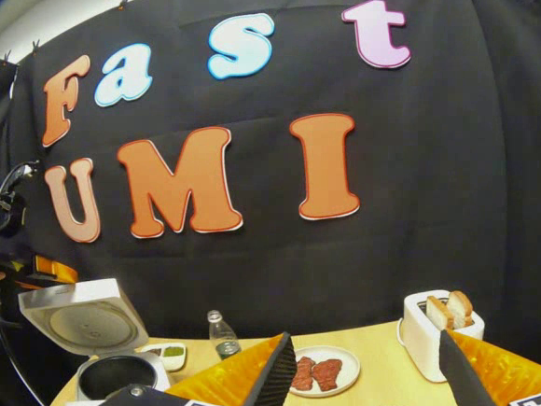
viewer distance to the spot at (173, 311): 89 centimeters.
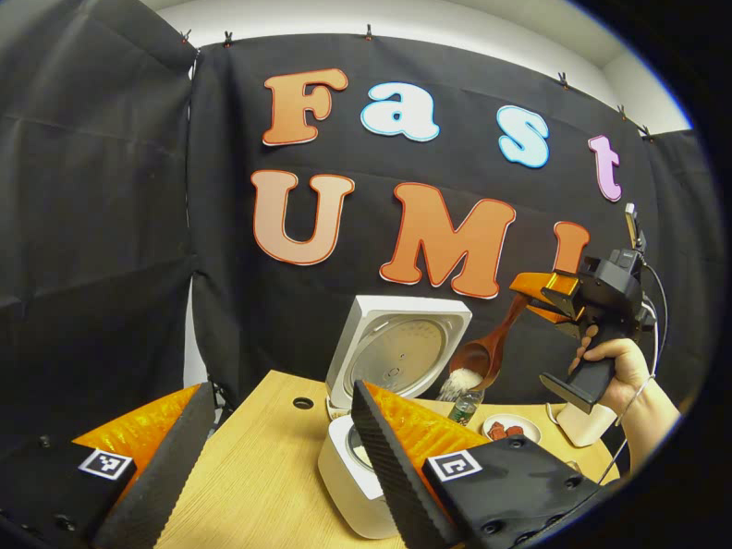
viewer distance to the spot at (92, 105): 34 centimeters.
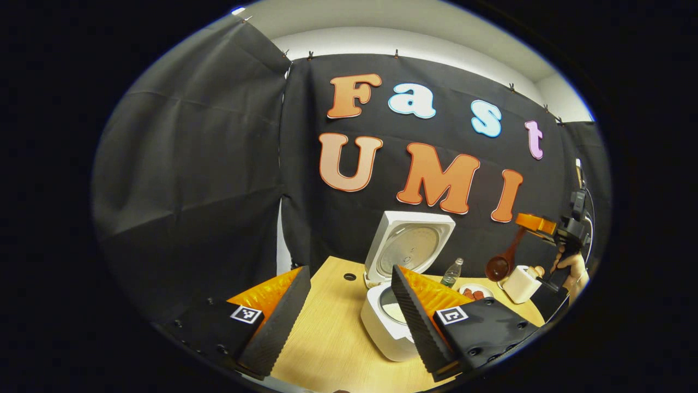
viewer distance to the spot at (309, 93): 81 centimeters.
